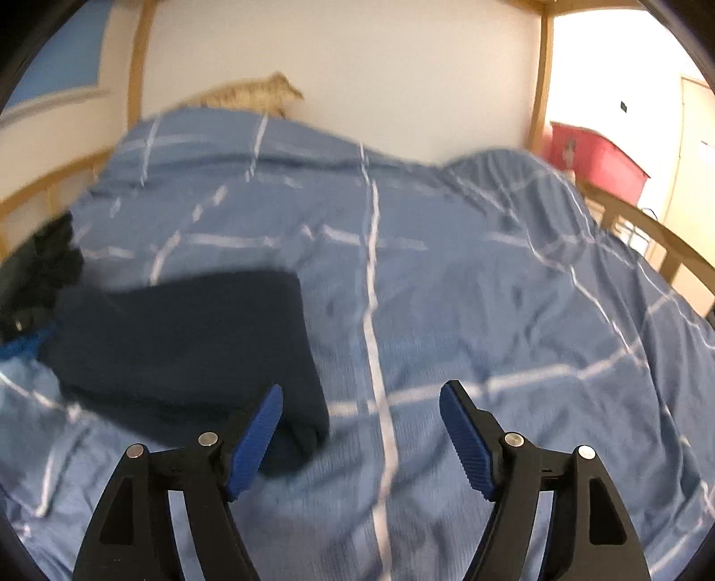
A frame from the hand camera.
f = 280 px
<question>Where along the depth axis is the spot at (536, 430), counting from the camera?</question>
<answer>0.167 meters</answer>
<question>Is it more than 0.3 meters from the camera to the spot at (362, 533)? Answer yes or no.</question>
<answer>no</answer>
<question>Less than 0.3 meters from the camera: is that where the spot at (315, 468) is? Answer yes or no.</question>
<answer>yes</answer>
